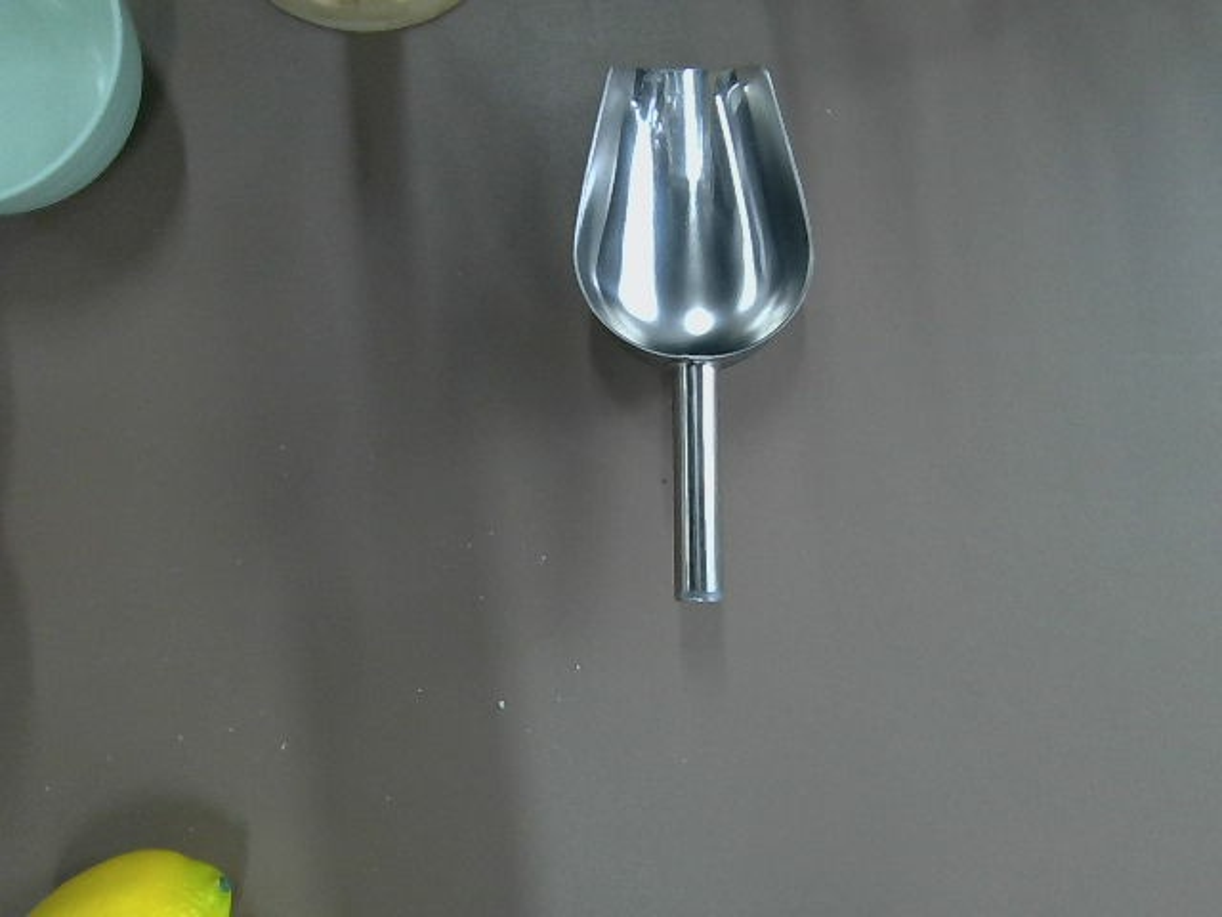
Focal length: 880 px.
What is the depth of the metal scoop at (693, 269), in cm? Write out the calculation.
Physical span ≈ 22.9 cm
Edge pixels: (693, 69), (693, 600)
Span in pixels = 600 - 69 = 531 px
Depth = focal length · physical span / span in pixels = 880 · 22.9 / 531 = 38.0 cm
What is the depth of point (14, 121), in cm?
39.7
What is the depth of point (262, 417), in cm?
39.4
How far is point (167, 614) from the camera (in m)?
0.389
